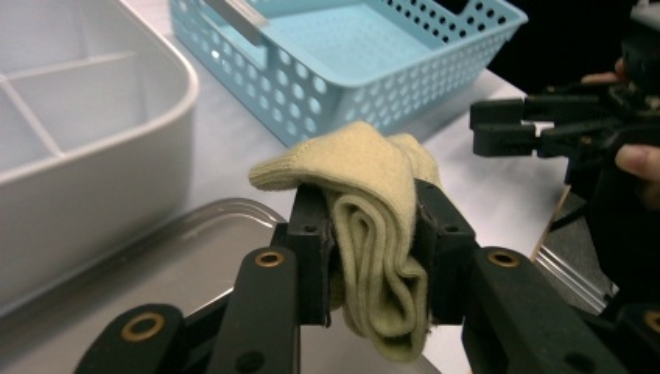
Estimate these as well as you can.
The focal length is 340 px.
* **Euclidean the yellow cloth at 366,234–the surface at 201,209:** 138 mm
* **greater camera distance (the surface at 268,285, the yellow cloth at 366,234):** the yellow cloth at 366,234
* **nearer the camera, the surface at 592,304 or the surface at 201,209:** the surface at 201,209
